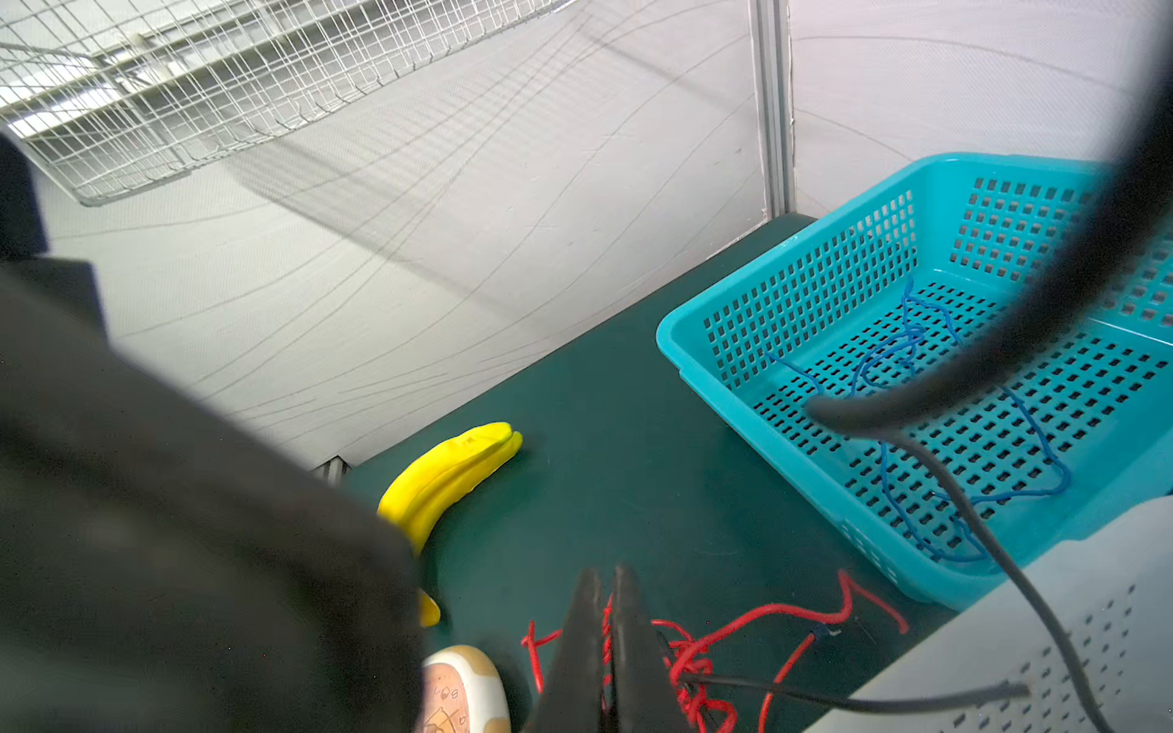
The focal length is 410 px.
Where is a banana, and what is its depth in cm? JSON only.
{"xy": [458, 464], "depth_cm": 39.3}
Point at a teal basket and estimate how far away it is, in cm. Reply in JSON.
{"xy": [963, 225], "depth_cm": 40.3}
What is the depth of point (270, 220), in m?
0.411
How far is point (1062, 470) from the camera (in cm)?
27.1
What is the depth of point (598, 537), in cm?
34.7
